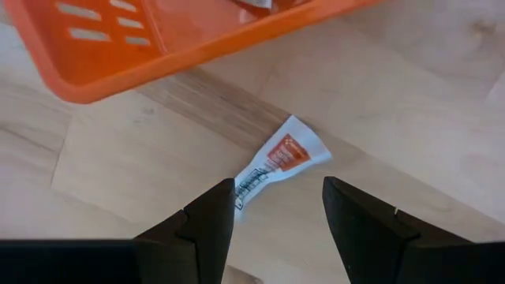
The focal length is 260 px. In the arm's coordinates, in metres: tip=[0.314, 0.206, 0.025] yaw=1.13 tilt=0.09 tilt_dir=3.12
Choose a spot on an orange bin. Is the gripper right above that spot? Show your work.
Orange bin: pixel (106, 44)
Spot straight below the gripper: (276, 171)
Error right in the image ~ -0.060 m
Error up in the image ~ 0.056 m
Image right, in the arm's axes = (cos(yaw), sin(yaw)) = (cos(1.13), sin(1.13)) = (0.427, 0.904)
Image up, in the arm's axes = (-sin(yaw), cos(yaw)) = (-0.904, 0.427)
Move = error right * image right + error up * image up = -0.060 * (0.427, 0.904) + 0.056 * (-0.904, 0.427) = (-0.076, -0.030) m
Goal = tip + move = (0.314, 0.206) + (-0.076, -0.030) = (0.238, 0.176) m
Length of the move = sqrt((-0.076)**2 + (-0.030)**2) = 0.082 m
Lined up (within 0.02 m)? 0.082 >= 0.02, so no
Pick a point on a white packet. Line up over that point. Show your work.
White packet: pixel (293, 150)
Spot straight below the gripper: (276, 171)
Error right in the image ~ 0.008 m
Error up in the image ~ 0.011 m
Image right, in the arm's axes = (cos(yaw), sin(yaw)) = (cos(1.13), sin(1.13)) = (0.427, 0.904)
Image up, in the arm's axes = (-sin(yaw), cos(yaw)) = (-0.904, 0.427)
Move = error right * image right + error up * image up = 0.008 * (0.427, 0.904) + 0.011 * (-0.904, 0.427) = (-0.007, 0.012) m
Goal = tip + move = (0.314, 0.206) + (-0.007, 0.012) = (0.307, 0.218) m
Length of the move = sqrt((-0.007)**2 + 0.012**2) = 0.014 m
Already lined up (within 0.02 m)? 0.014 < 0.02, so yes
